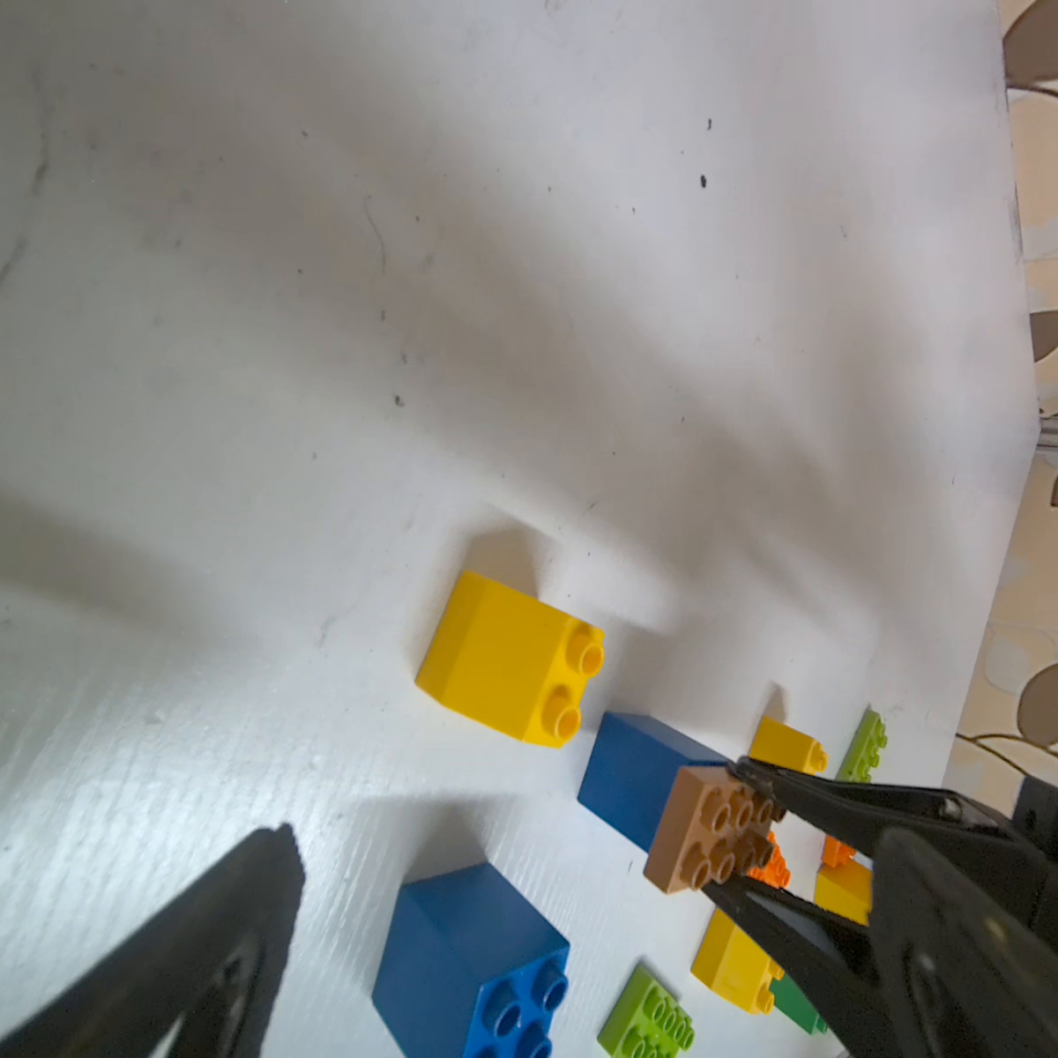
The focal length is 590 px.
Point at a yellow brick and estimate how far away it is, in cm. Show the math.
Position in the image: (512, 663)
Opposite edges: (437, 629), (581, 694)
Size in the image = sqrt((581 - 437)**2 + (694 - 629)**2) = 158 px
Physical size ~ 4.0 cm
Depth = focal length * physical size / size in the image = 590 * 4.0 / 158 = 14.9 cm
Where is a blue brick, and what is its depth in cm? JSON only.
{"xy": [472, 982], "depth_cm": 14.0}
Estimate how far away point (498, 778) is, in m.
0.18
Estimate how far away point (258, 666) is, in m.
0.13
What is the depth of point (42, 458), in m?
0.10
